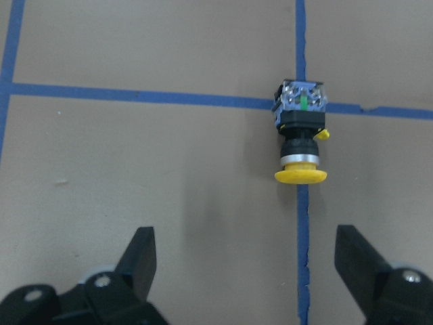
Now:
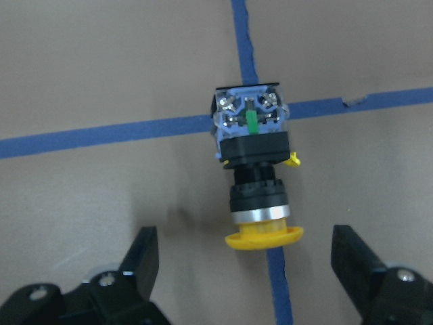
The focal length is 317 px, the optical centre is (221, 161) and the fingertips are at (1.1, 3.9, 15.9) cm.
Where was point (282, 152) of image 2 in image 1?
[320, 123]
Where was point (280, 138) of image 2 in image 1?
[319, 115]
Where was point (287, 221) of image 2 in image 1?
[317, 167]
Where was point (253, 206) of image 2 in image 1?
[298, 152]
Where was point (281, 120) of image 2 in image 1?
[321, 105]
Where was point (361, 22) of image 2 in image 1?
[380, 59]
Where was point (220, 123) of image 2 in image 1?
[284, 100]
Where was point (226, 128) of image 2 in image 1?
[287, 104]
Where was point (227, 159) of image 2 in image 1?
[284, 123]
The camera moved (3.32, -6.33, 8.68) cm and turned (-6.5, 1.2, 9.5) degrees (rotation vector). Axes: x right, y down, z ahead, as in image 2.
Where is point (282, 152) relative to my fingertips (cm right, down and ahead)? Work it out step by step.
Match in image 1: (320, 123)
Lens distortion: small
Without the rotation = (320, 123) rotated by (6.5, -1.2, -9.5) degrees = (304, 71)
Shift in y = 71 - 152 = -81 px
Pixels from centre = 71 - 161 = -90 px
Depth = (focal length · move down - pixels from centre · move ahead) / shift = (317 · (-6.33) - (-90) · 8.68) / (-81) = (-2006.61 - (-781.2)) / (-81) = -1225.41 / (-81) = 15.1 cm
Right of the camera = (x - centre x) · depth / focal length = (282 - 221) · 15.1 / 317 = 2.9 cm
Down from the camera = (y - centre y) · depth / focal length = (152 - 161) · 15.1 / 317 = -0.4 cm
Offset = (right, down, depth) - fingertips = (2.9, -0.4, 15.1) - (1.1, 3.9, 15.9) = (1.8, -4.3, -0.8) cm
Between the fingers? no
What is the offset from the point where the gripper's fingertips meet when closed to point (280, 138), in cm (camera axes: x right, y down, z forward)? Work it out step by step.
Match in image 1: (319, 115)
Lens distortion: small
Without the rotation = (319, 115) rotated by (6.5, -1.2, -9.5) degrees = (302, 63)
Shift in y = 63 - 138 = -75 px
Pixels from centre = 63 - 161 = -98 px
Depth = (focal length · move down - pixels from centre · move ahead) / shift = (317 · (-6.33) - (-98) · 8.68) / (-75) = (-2006.61 - (-850.64)) / (-75) = -1155.97 / (-75) = 15.4 cm
Right of the camera = (x - centre x) · depth / focal length = (280 - 221) · 15.4 / 317 = 2.9 cm
Down from the camera = (y - centre y) · depth / focal length = (138 - 161) · 15.4 / 317 = -1.1 cm
Offset = (right, down, depth) - fingertips = (2.9, -1.1, 15.4) - (1.1, 3.9, 15.9) = (1.8, -5.0, -0.5) cm
Between the fingers? no
